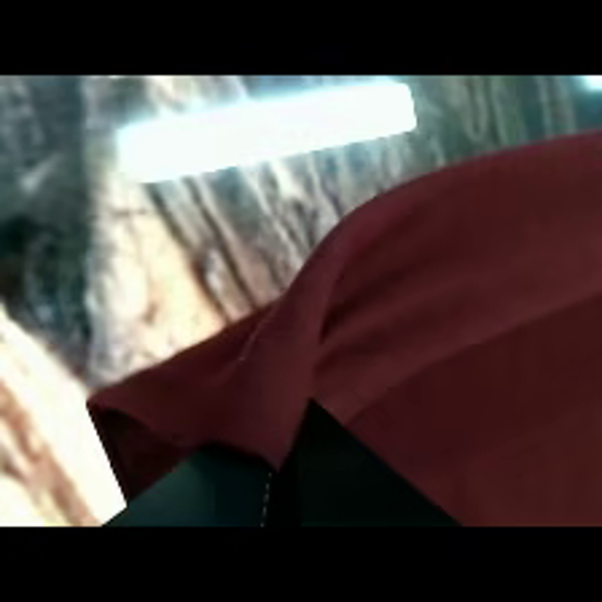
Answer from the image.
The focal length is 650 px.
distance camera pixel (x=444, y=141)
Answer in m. Looks like 0.269 metres.
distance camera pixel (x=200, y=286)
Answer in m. Looks like 0.236 metres.
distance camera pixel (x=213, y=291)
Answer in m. Looks like 0.238 metres.
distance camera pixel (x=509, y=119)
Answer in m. Looks like 0.280 metres.
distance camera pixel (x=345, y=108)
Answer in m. Looks like 0.251 metres.
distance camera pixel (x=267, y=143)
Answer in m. Looks like 0.241 metres.
